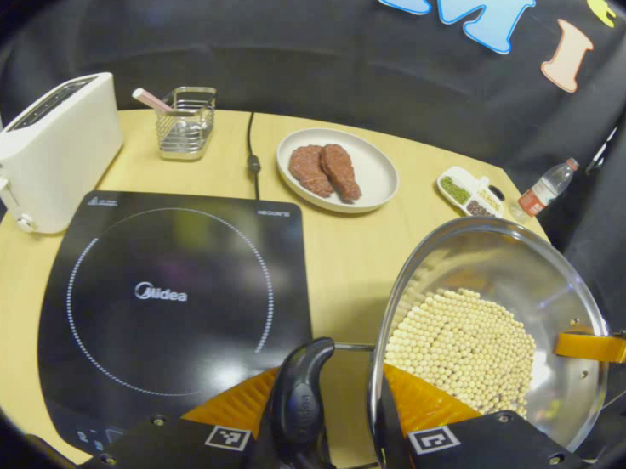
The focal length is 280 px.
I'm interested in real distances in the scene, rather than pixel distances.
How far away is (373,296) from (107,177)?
0.461 m

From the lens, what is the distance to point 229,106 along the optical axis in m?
0.531

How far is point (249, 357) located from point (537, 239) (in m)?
0.285

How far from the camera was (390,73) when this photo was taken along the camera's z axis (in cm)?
49.1

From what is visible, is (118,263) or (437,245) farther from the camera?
(118,263)

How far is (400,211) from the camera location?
45.2 centimetres

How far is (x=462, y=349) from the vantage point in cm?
17.7

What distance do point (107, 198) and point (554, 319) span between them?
533 mm

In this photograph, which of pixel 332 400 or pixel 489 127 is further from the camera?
pixel 489 127

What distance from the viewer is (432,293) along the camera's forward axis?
8.00 inches

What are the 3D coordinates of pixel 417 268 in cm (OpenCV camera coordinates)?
(6.7, 2.4, 16.4)

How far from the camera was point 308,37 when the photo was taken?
16.06 inches

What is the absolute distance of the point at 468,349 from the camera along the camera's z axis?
0.177m

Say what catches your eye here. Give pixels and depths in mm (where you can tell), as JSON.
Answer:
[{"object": "wire basket", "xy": [186, 121]}, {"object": "black induction cooktop", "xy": [163, 298], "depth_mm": 223}, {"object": "white toaster", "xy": [54, 146]}, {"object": "steel pot", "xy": [559, 283], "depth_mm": 181}]

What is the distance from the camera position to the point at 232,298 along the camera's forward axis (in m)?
0.242

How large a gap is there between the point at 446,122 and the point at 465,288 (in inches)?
23.63

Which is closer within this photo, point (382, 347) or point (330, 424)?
point (382, 347)

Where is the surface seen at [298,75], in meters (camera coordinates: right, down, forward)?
(-0.037, -0.383, 0.485)
